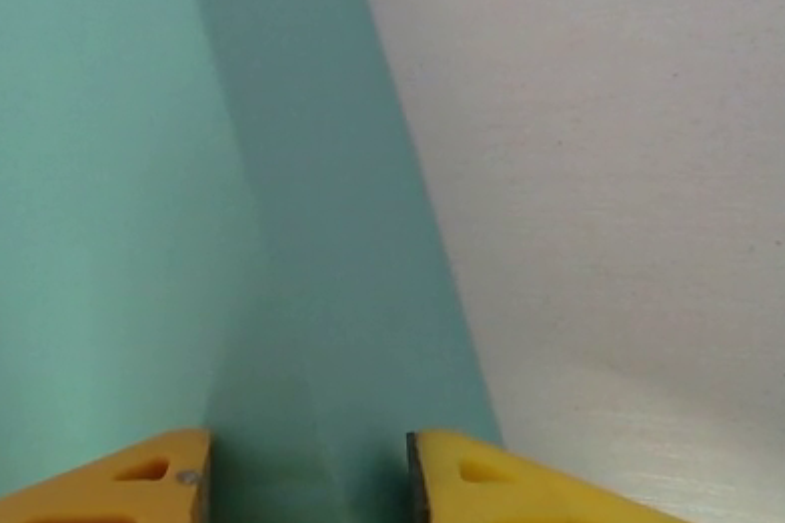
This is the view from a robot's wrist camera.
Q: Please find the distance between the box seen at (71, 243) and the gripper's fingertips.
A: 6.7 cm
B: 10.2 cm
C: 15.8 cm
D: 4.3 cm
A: D
